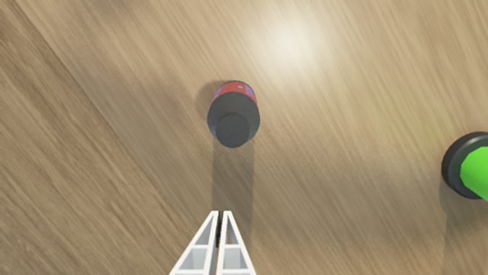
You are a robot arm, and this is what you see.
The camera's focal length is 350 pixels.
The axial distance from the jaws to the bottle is 16.5 centimetres.
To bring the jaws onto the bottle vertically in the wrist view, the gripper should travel 0.8 centimetres up.
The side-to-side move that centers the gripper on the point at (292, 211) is 8.0 centimetres to the right.
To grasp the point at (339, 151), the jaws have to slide right.
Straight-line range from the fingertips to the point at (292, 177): 32.9 centimetres.
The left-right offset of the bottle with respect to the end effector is 0.2 centimetres to the right.
